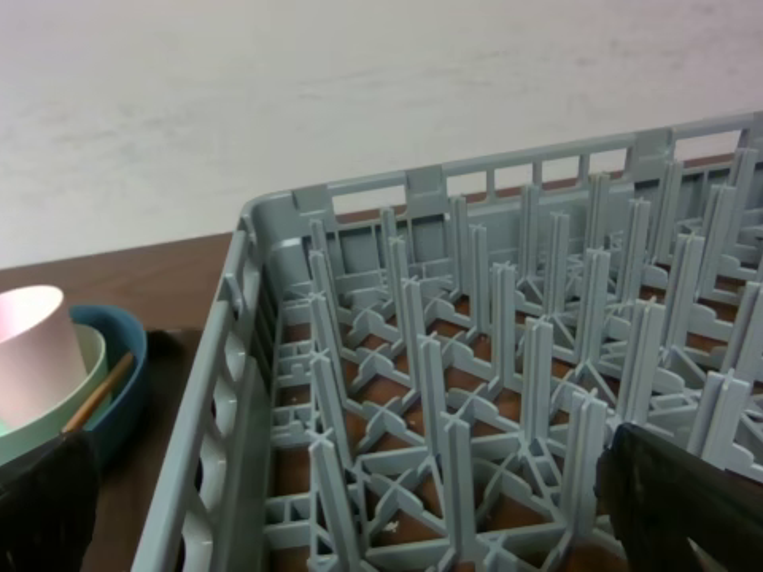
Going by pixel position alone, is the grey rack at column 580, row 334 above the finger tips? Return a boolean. True.
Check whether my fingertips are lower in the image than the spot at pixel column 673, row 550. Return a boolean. False.
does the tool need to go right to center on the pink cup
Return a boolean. False
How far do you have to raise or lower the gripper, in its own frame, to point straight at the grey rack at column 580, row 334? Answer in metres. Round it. 0.09 m down.
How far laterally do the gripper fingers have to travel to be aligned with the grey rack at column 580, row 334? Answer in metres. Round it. 0.15 m right.
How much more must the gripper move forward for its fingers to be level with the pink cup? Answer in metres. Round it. 0.19 m.
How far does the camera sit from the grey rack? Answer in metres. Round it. 0.32 m.
